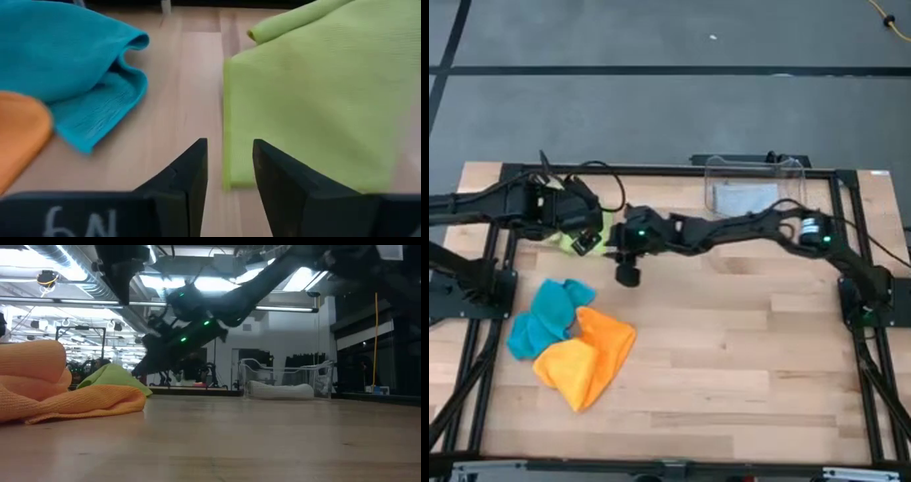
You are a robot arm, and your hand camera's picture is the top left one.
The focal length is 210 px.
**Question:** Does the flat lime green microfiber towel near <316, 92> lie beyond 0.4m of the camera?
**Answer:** Nope

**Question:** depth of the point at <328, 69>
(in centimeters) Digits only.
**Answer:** 16.7

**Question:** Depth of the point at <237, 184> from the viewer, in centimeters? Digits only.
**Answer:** 15.1

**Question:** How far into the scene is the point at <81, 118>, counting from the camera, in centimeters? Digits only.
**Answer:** 17.4

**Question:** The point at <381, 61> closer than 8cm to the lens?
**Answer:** Nope

